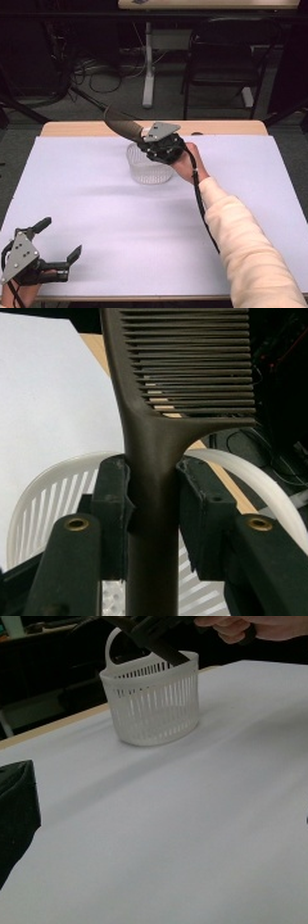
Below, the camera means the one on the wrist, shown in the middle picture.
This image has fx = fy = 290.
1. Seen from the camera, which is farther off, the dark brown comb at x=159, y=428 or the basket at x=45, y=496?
The basket.
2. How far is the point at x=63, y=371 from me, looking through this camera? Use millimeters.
Approx. 346 millimeters.
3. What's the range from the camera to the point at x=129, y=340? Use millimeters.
Approx. 89 millimeters.
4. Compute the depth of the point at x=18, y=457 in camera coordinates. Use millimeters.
Approx. 243 millimeters.
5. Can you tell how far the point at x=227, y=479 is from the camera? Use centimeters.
Approx. 37.8 centimeters.
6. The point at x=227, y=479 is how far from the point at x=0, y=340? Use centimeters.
Approx. 32.7 centimeters.
